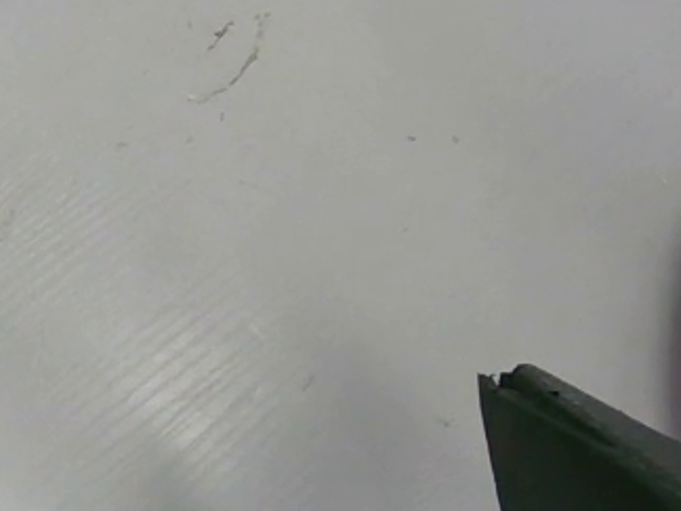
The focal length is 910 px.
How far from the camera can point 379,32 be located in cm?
36.4

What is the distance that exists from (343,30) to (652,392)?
17.9cm

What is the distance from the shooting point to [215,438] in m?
0.325

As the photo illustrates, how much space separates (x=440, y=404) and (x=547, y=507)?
212 mm

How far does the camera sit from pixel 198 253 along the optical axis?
1.114 feet

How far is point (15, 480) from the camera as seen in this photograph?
316 millimetres

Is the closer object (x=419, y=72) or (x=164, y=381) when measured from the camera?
(x=164, y=381)

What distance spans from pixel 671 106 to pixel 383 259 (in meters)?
0.127

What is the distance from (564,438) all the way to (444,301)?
0.225 metres

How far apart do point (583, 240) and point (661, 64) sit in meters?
0.079

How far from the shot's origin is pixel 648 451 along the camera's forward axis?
0.352ft

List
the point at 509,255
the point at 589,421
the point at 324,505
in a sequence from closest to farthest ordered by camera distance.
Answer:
the point at 589,421 → the point at 324,505 → the point at 509,255

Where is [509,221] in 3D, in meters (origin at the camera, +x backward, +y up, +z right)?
(-0.352, 0.012, 0.062)

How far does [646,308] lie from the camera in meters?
0.349

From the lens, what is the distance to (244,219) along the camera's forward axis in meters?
0.344

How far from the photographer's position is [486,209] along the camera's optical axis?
1.156 ft

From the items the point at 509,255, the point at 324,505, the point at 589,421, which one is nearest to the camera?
the point at 589,421

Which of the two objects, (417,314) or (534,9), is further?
(534,9)

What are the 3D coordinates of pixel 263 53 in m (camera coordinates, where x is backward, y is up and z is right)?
(-0.359, 0.079, -0.031)

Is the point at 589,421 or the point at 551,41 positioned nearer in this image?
the point at 589,421

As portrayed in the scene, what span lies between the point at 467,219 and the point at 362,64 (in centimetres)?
7.4

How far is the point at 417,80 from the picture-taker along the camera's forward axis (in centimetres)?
36.1

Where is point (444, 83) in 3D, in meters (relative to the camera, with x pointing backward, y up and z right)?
(-0.362, 0.067, 0.039)
